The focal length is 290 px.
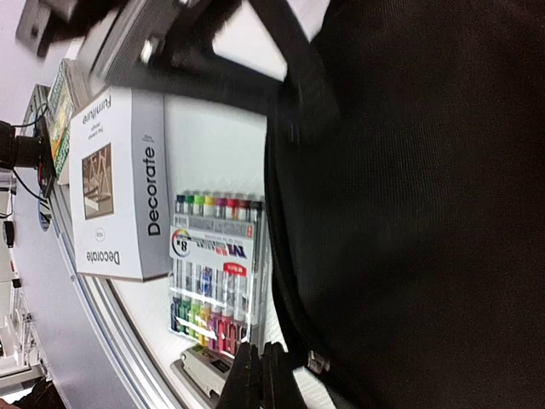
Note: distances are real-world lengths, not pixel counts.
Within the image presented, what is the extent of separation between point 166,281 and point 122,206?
0.091 meters

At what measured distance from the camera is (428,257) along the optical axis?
0.129 metres

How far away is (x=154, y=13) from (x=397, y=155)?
12.1 centimetres

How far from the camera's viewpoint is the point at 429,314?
0.423ft

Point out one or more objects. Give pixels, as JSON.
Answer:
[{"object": "strap", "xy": [294, 94]}]

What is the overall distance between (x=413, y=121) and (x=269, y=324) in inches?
7.29

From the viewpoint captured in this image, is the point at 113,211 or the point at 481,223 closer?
the point at 481,223

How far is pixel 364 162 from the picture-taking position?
14.3cm

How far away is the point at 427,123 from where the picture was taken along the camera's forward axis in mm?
126

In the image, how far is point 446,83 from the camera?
120 millimetres

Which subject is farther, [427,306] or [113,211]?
[113,211]

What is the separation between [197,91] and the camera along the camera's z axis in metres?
0.088

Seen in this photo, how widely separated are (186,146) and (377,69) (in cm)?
19.4

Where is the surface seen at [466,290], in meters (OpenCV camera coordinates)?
(0.099, 0.043, 0.118)

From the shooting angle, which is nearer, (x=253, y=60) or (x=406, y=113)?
(x=406, y=113)

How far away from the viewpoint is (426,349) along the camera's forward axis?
0.129 metres

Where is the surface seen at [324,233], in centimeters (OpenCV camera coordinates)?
(3.1, 1.5, 15.8)

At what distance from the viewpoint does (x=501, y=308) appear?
0.108m
